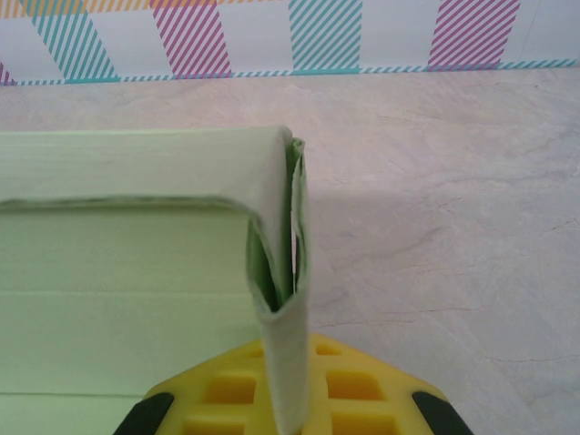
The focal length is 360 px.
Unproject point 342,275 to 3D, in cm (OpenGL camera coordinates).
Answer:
(3.9, -4.3, -26.4)

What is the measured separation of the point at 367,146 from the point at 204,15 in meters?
0.28

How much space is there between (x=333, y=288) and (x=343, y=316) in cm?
2.2

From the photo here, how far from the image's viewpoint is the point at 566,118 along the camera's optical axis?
1.171ft

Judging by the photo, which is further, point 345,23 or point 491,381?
point 345,23

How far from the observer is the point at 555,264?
0.837ft

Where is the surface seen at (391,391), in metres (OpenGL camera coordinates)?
(0.018, -0.031, -0.063)

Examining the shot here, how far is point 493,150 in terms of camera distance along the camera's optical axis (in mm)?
337

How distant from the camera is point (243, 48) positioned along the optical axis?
0.47m

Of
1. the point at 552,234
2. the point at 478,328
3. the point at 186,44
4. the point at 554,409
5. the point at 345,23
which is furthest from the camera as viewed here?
the point at 186,44

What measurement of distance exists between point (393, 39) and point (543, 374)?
1.287 feet

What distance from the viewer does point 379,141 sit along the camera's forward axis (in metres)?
0.36

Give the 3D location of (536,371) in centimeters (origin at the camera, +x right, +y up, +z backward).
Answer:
(14.6, -9.1, -21.1)

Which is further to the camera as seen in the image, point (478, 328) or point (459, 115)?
point (459, 115)

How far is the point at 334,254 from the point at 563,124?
274 millimetres

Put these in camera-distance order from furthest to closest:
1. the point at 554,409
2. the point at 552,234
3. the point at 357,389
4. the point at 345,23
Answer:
the point at 345,23, the point at 552,234, the point at 554,409, the point at 357,389

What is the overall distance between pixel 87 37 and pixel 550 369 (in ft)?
2.00

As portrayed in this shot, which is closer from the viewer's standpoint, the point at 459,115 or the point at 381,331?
the point at 381,331

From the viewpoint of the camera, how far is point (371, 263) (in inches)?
10.60

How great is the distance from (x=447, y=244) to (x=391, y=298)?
6.7 cm

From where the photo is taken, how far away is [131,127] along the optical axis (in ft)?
1.37

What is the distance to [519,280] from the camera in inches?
9.83

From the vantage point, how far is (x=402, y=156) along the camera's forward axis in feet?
1.13
